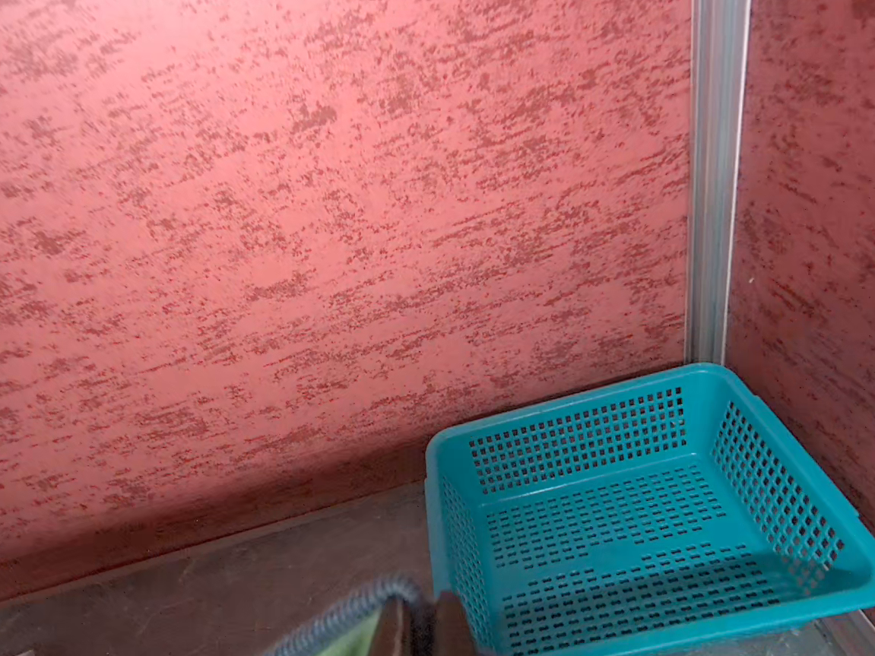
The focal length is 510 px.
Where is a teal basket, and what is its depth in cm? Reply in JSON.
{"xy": [639, 521], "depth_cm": 57.2}
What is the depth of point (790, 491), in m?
0.475
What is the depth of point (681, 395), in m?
0.587
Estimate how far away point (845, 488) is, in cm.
47.6
